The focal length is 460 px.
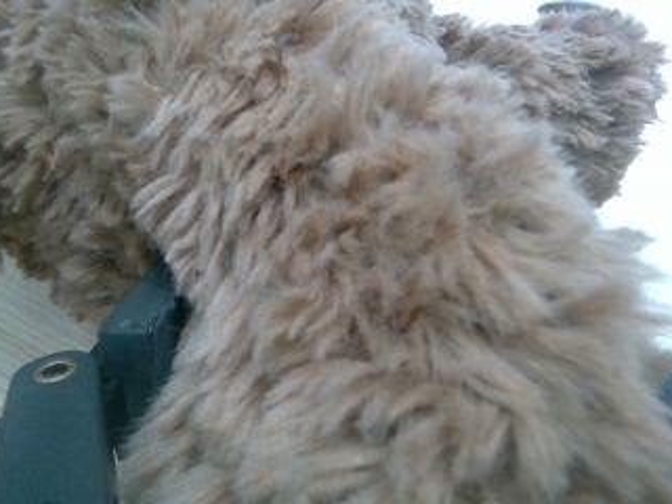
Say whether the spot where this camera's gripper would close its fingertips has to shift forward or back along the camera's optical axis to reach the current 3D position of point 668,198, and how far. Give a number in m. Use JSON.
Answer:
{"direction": "forward", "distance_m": 0.088}

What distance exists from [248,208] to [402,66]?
0.035 metres

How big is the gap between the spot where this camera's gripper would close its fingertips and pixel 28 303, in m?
0.124

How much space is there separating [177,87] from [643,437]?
8.9 centimetres

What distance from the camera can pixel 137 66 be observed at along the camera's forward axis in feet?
0.286

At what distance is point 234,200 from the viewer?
74 millimetres

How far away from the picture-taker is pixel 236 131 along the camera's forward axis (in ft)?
0.253

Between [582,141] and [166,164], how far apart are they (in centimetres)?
11.5

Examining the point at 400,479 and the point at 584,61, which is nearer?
the point at 400,479

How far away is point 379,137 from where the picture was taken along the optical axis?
72 mm

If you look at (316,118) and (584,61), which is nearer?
(316,118)

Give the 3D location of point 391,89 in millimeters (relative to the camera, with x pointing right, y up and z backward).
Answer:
(9, 27, -76)

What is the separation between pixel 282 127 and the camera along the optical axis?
75mm

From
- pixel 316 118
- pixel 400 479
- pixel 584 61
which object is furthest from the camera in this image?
pixel 584 61

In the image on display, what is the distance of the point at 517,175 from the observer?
0.225 ft

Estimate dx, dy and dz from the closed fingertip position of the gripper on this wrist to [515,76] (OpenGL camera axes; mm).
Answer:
(48, 53, -12)

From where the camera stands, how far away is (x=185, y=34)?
0.085m

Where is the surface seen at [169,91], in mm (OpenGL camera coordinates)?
(-32, 31, -85)

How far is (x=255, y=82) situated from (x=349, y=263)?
3.8 cm

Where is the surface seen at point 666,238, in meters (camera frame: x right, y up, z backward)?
(0.126, 0.005, -0.185)

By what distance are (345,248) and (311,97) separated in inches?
1.07

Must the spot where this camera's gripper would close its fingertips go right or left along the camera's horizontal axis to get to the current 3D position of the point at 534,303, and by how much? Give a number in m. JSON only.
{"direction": "right", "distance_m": 0.026}

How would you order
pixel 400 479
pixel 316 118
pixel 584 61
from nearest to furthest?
pixel 400 479, pixel 316 118, pixel 584 61

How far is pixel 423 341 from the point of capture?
0.063 m

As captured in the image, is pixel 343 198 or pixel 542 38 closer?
pixel 343 198

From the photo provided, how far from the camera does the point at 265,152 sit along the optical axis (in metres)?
0.075
